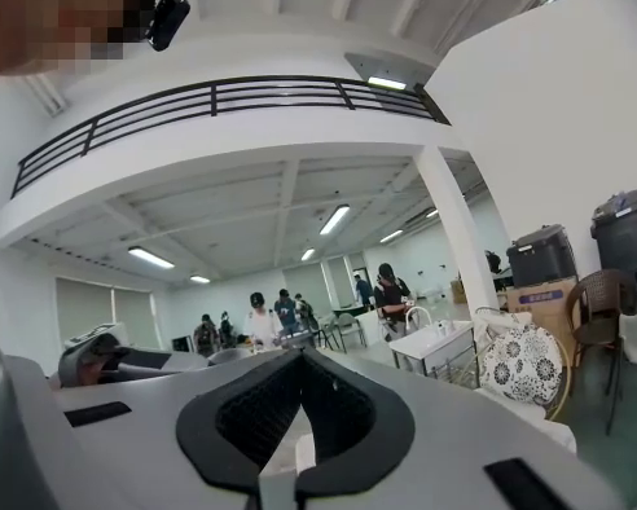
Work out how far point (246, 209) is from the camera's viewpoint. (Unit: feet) 8.4 feet
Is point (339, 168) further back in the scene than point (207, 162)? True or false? true
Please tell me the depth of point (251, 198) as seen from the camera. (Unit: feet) 7.7 feet
